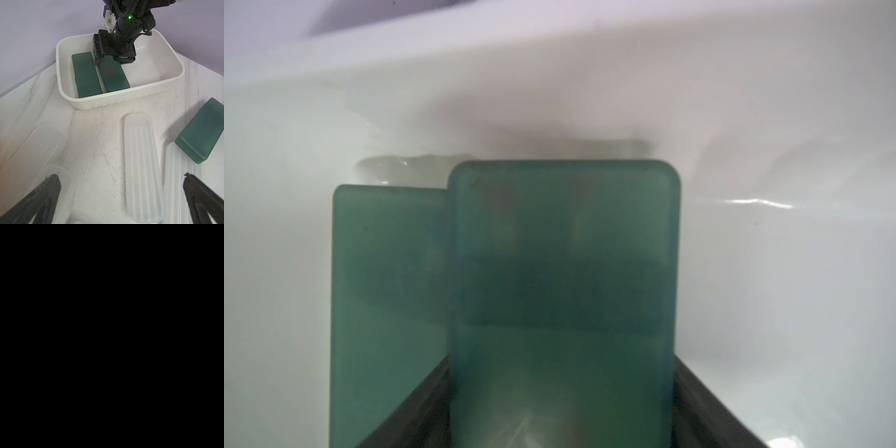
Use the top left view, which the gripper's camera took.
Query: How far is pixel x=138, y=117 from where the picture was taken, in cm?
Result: 33.1 cm
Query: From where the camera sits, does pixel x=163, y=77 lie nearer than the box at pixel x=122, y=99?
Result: no
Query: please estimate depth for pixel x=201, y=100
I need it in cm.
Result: 37.6 cm
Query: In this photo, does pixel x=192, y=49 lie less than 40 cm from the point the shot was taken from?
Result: no
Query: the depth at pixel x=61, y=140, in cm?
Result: 33.0 cm
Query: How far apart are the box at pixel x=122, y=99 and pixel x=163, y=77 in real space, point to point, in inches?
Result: 7.1 in
